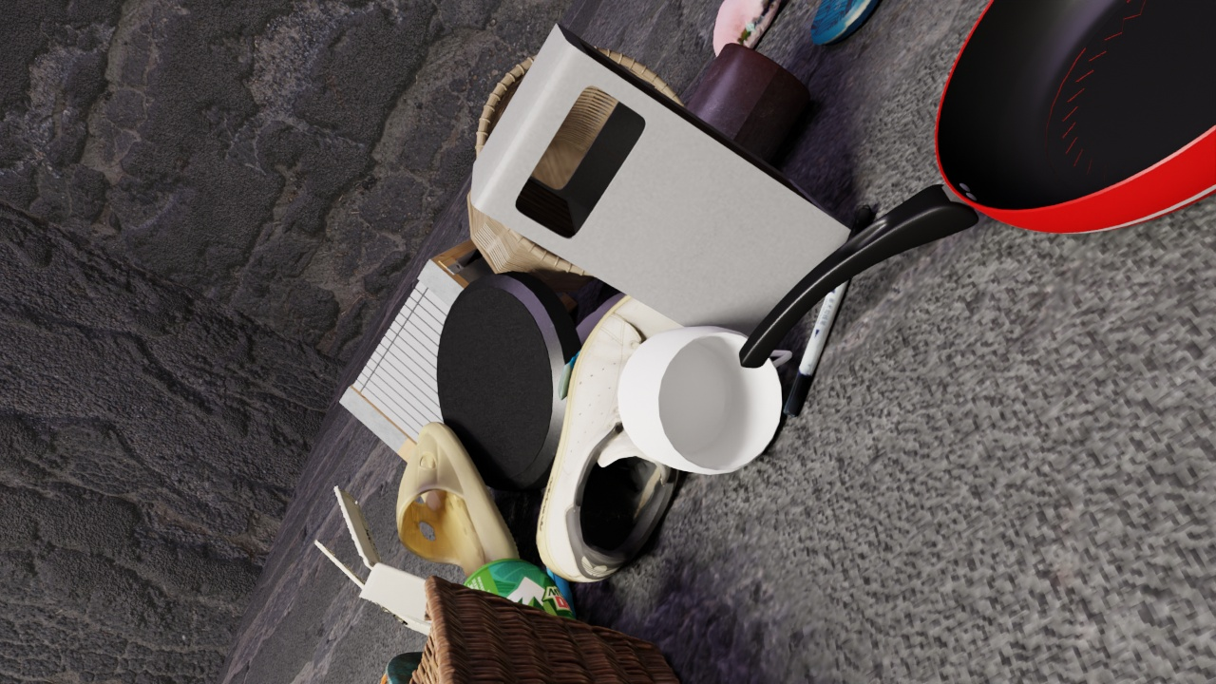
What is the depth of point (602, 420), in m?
0.60
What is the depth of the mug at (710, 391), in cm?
56.9
